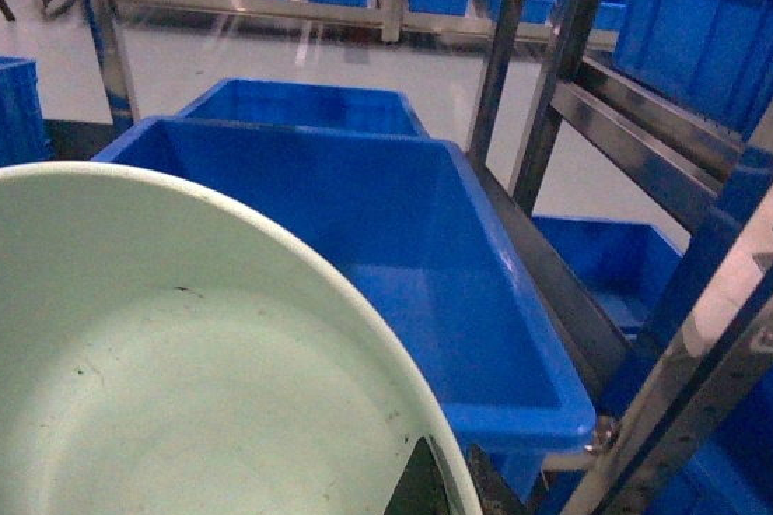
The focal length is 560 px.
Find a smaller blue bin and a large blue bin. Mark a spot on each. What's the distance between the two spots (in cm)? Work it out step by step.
Smaller blue bin: pixel (237, 100), depth ~ 101.5 cm
Large blue bin: pixel (433, 212), depth ~ 69.8 cm
Gap across the image ~ 43.5 cm
Depth gap = 101.5 - 69.8 = 31.7 cm
Distance = sqrt(gap across the image**2 + depth gap**2) = sqrt(43.5**2 + 31.7**2) = 53.8 cm
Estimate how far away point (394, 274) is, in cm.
73.1
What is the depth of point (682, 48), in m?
0.864
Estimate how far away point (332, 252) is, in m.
0.727
